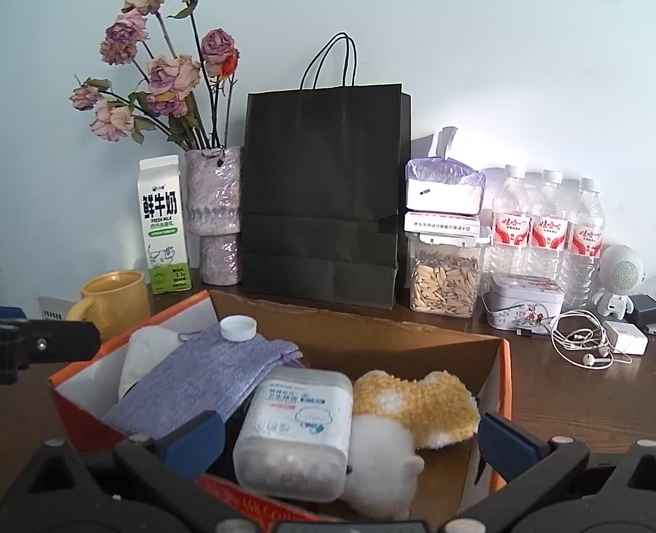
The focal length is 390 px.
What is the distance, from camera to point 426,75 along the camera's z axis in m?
0.572

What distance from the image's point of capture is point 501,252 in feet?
1.805

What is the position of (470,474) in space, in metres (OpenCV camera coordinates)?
(0.100, 0.145, 0.234)

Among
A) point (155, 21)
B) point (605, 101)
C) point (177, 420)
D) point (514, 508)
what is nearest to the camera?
point (514, 508)

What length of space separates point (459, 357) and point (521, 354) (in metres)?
0.152

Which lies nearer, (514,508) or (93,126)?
(514,508)

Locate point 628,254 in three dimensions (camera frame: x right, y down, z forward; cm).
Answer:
(46.5, -3.7, 47.9)

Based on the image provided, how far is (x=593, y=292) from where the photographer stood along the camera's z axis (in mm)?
533

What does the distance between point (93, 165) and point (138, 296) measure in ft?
2.015

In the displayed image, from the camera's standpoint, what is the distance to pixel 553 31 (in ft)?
1.559

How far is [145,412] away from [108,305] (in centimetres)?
28.0

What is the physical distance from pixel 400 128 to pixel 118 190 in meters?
0.698

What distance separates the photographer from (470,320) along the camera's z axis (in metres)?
0.531

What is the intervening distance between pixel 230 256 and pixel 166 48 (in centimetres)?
49.9

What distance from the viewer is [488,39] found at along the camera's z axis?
1.705ft

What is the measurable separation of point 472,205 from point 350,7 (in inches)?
16.37

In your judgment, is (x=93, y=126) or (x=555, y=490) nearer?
(x=555, y=490)

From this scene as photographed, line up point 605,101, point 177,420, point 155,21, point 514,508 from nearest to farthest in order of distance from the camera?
point 514,508 < point 177,420 < point 605,101 < point 155,21

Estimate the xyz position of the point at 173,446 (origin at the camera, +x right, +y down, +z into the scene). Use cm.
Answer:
(-4.2, 4.6, 9.0)

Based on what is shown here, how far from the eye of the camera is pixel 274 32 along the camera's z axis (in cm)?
63.0

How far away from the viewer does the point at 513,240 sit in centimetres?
54.6

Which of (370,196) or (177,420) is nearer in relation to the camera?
(177,420)

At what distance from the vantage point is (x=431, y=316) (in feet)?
1.785
